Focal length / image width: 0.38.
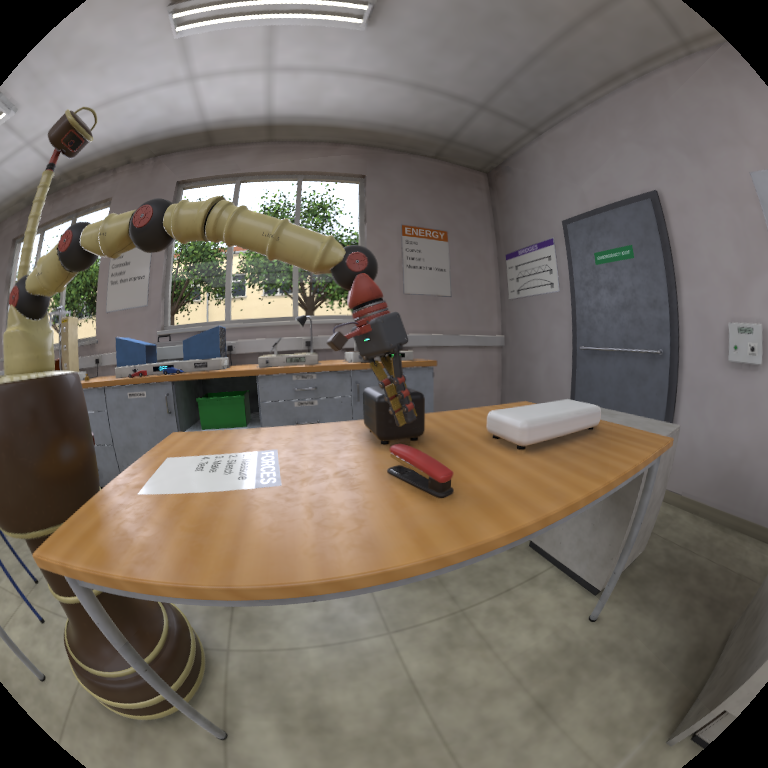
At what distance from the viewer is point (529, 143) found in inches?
78.92

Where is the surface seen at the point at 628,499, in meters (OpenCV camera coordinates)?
(0.852, 0.402, 0.712)

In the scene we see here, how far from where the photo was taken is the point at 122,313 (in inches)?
73.29

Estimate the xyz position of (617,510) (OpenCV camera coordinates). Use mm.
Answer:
(844, 457, 750)

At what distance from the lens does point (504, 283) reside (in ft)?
9.404

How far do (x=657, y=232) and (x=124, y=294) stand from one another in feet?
13.865

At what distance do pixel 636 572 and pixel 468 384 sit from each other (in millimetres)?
2351

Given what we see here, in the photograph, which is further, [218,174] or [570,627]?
[218,174]

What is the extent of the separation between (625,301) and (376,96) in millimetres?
2511

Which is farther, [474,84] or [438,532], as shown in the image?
[474,84]

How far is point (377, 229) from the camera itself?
2.487 metres

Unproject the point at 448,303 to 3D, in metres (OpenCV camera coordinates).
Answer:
(0.640, -0.799, 2.784)

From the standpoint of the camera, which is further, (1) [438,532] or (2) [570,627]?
(2) [570,627]

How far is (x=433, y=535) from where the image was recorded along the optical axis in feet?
1.136

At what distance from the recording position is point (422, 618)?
86.3cm

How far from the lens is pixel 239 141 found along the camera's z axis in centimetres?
192.0

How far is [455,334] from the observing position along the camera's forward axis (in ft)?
9.332

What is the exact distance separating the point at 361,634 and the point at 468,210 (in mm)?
3575

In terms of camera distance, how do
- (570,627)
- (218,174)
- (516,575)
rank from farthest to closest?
1. (218,174)
2. (516,575)
3. (570,627)

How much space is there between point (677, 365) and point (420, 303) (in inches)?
87.90

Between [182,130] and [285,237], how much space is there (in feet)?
9.411

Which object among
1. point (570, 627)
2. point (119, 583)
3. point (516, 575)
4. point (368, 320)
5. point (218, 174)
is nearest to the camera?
point (119, 583)

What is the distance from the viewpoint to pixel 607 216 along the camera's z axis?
1.480 meters
